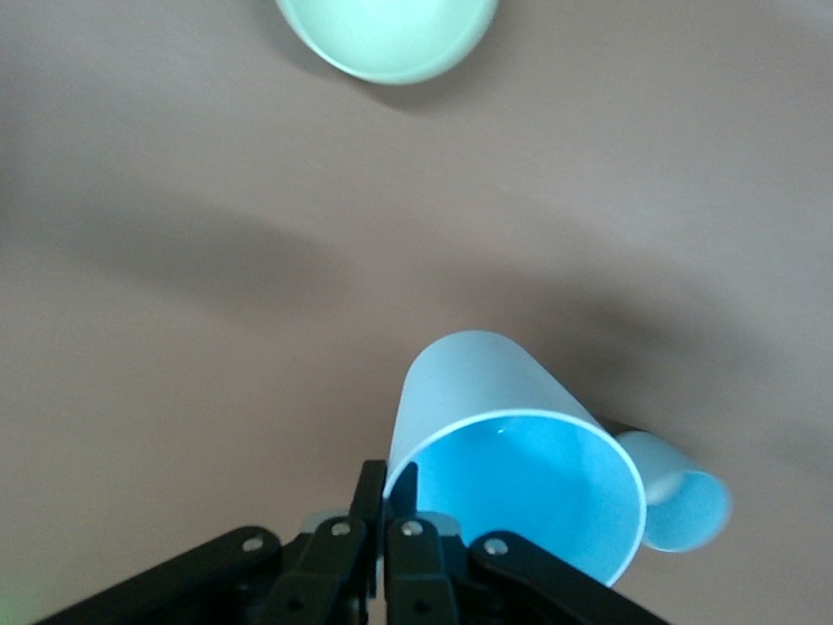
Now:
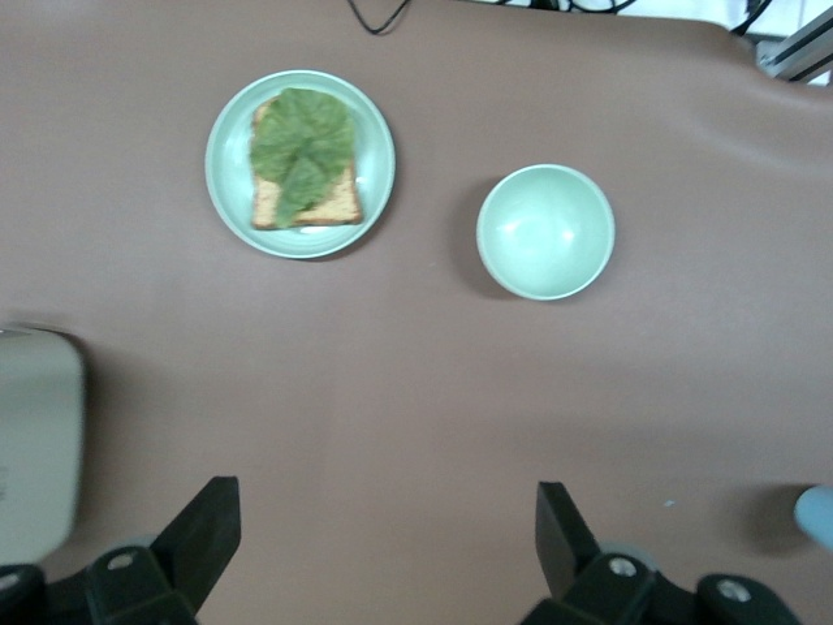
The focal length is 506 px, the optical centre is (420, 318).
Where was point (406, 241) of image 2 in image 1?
out of view
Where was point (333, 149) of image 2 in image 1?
out of view
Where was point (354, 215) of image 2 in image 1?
out of view
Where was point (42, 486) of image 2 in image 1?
out of view
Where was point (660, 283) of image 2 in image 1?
[547, 122]
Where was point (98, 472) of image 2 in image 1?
out of view
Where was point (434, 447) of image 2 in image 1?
[169, 265]
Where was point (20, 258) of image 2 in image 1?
out of view
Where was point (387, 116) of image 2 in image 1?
out of view
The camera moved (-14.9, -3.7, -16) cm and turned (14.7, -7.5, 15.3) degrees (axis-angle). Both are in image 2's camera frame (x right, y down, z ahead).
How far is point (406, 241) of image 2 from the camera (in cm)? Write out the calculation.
In image 1: out of view, so can't triangulate
Depth ≈ 55.8 cm
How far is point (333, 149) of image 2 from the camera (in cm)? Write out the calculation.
In image 1: out of view, so can't triangulate
Depth ≈ 52.6 cm
